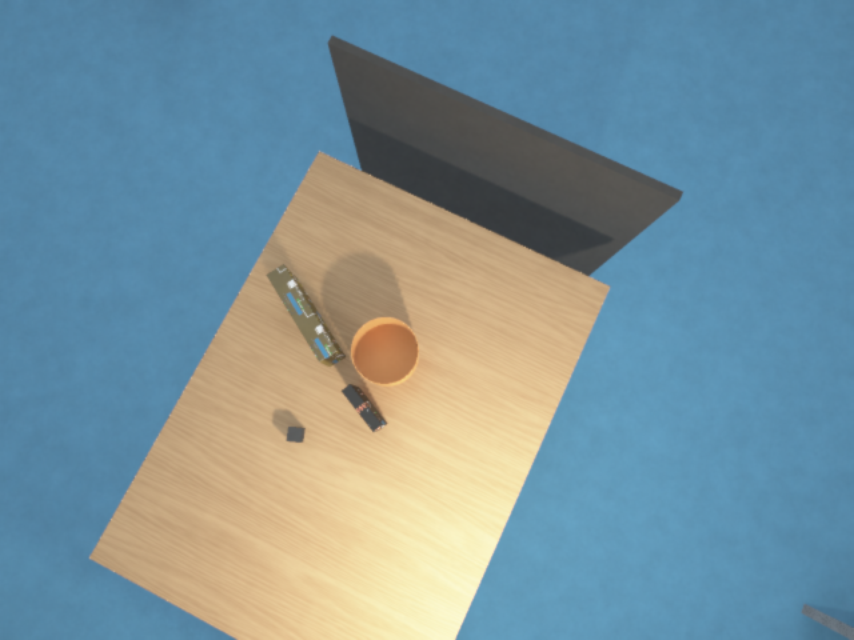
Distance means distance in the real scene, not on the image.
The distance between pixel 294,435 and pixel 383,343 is 27 centimetres.
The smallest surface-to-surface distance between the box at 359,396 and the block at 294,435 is 12 centimetres.
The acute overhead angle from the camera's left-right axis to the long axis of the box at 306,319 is 57°.
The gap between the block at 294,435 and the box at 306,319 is 14 centimetres.
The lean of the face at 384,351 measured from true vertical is 90°.
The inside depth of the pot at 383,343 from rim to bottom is 7 centimetres.
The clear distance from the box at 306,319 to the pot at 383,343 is 2 centimetres.
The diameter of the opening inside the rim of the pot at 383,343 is 14 centimetres.
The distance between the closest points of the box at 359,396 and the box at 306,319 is 7 centimetres.
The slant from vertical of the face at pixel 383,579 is 90°.
